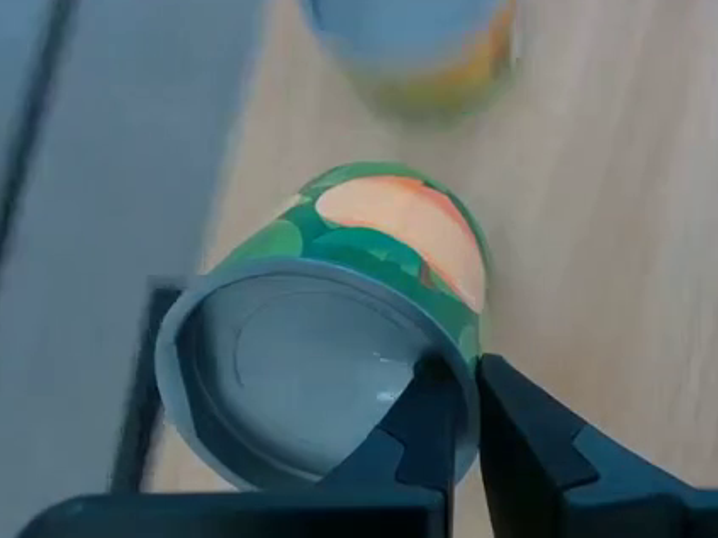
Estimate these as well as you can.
Find which of the spot at pixel <117, 343> and the spot at pixel <493, 233> lies farther from the camera. Answer: The spot at pixel <117, 343> sits farther back.
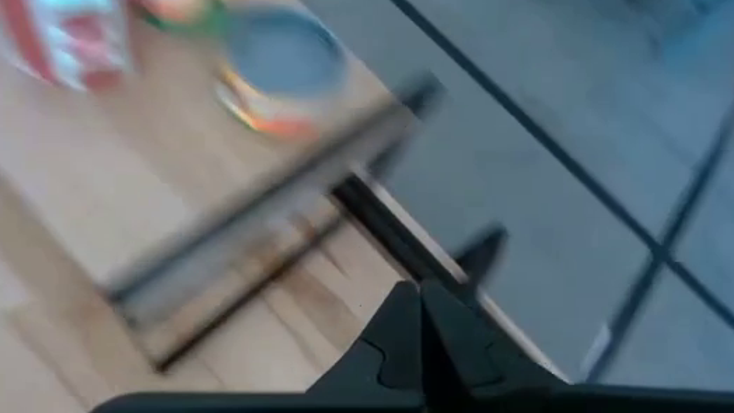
Find which of the spot at pixel <726, 101> and the spot at pixel <269, 101> lies farther from the camera. Answer: The spot at pixel <726, 101> sits farther back.
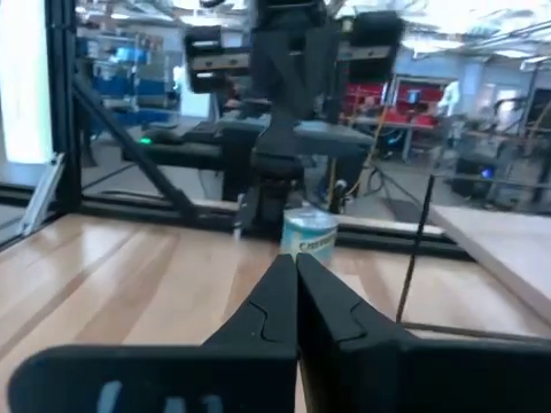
Find which of the spot at pixel <483, 302> and the spot at pixel <30, 147> lies farther from the camera. Answer: The spot at pixel <30, 147> sits farther back.
